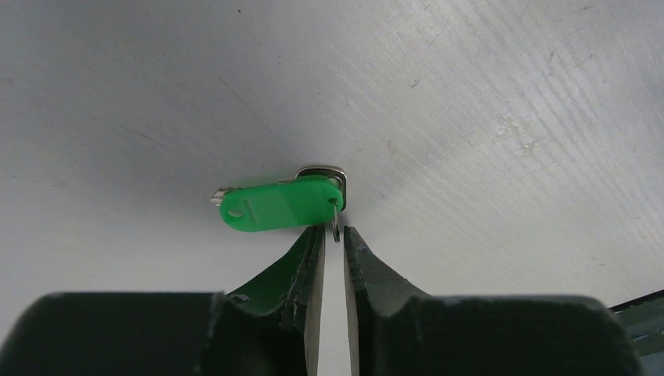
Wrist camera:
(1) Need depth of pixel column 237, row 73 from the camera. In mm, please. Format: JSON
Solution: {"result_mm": 96}
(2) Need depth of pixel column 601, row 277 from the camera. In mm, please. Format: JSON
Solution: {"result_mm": 201}
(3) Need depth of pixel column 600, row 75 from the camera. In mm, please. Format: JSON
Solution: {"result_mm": 104}
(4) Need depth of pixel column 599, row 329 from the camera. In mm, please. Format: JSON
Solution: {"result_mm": 31}
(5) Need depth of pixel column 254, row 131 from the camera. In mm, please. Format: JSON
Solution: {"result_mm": 110}
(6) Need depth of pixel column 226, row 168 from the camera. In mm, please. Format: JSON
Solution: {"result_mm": 121}
